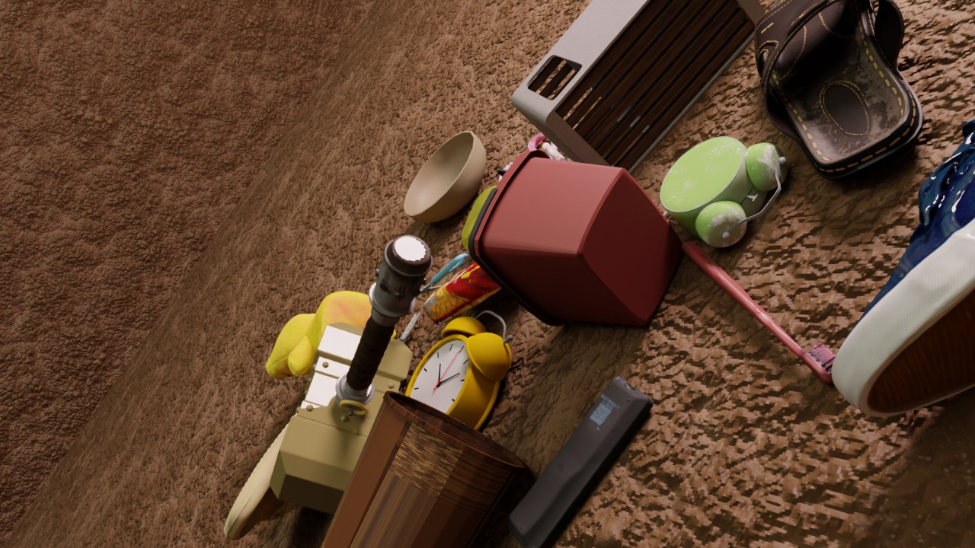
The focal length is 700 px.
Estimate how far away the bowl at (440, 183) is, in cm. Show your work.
Opposite edges: (406, 215), (481, 141)
Actual span ≈ 15.3 cm
Span in pixels = sqrt((481 - 406)^2 + (215 - 141)^2) = 105 px
Distance from the camera = focal length * actual span / span in pixels = 700 * 15.3 / 105 = 102.0 cm
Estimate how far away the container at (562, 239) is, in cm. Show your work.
Opposite edges: (468, 243), (680, 243)
Actual span ≈ 19.2 cm
Span in pixels = 680 - 468 = 212 px
Distance from the camera = focal length * actual span / span in pixels = 700 * 19.2 / 212 = 63.4 cm
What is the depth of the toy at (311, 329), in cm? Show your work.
Opposite edges: (268, 374), (365, 294)
Actual span ≈ 16.9 cm
Span in pixels = sqrt((365 - 268)^2 + (374 - 294)^2) = 126 px
Distance from the camera = focal length * actual span / span in pixels = 700 * 16.9 / 126 = 93.9 cm
